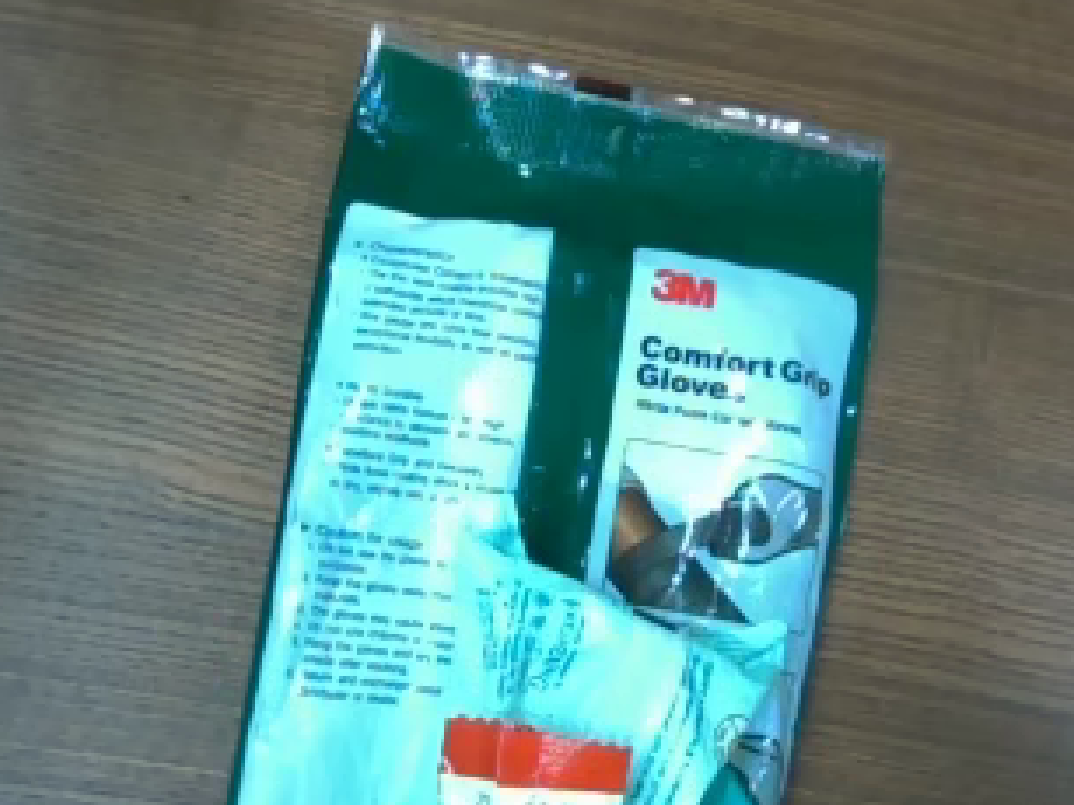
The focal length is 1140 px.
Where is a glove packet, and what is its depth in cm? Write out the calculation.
Location: (585, 411)
Edges: (281, 498), (818, 592)
Size in the image = sqrt((818 - 281)^2 + (592 - 498)^2) = 545 px
True size ≈ 12.7 cm
Distance = focal length * true size / size in the image = 1140 * 12.7 / 545 = 26.6 cm
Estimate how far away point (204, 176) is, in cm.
28.1
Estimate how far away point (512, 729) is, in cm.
22.5
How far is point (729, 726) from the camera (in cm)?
23.0
